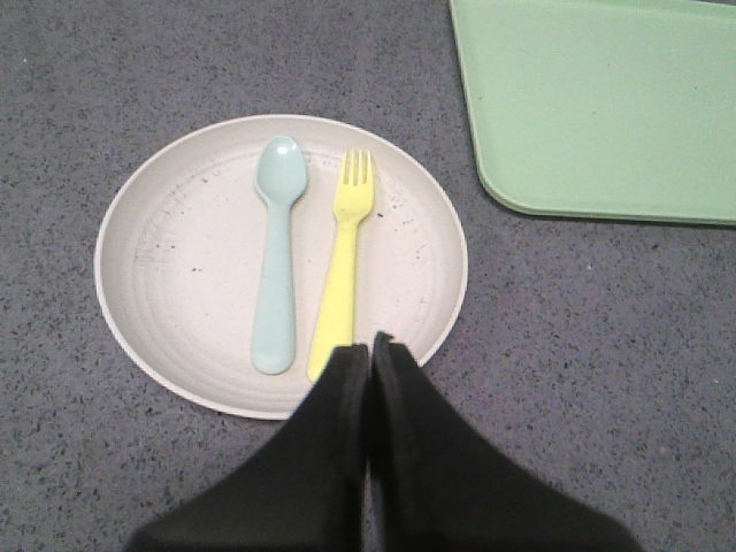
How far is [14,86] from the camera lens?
1.261 feet

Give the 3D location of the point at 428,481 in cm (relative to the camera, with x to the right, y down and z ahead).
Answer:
(0.7, 2.8, 6.9)

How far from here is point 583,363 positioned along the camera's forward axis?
0.319 meters

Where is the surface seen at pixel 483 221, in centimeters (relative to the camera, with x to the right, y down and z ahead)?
(7.6, -1.9, 37.2)

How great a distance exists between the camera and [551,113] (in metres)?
0.434

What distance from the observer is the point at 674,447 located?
0.975ft

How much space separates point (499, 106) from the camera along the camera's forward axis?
43.2 centimetres

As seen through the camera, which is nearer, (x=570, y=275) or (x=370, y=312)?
(x=370, y=312)

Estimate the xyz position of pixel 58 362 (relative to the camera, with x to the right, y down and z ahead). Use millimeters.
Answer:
(-155, 56, 284)

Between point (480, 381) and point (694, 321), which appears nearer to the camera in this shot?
point (480, 381)

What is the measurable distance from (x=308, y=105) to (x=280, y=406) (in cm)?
23.0

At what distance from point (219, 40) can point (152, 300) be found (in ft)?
0.760

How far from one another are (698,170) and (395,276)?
24.9 cm

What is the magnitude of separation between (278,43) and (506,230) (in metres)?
0.234

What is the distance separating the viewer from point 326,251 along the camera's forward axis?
343mm

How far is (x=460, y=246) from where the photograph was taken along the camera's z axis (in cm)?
32.3

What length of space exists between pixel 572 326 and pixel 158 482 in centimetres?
23.6

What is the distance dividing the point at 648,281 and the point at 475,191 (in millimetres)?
122

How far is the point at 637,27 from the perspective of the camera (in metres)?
0.508

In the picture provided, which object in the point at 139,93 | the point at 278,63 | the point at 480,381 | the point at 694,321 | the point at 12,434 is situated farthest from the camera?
the point at 278,63

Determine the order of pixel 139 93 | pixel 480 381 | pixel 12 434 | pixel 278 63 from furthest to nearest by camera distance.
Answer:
pixel 278 63
pixel 139 93
pixel 480 381
pixel 12 434

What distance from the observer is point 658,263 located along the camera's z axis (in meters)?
0.366

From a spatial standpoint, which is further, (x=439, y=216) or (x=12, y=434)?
(x=439, y=216)
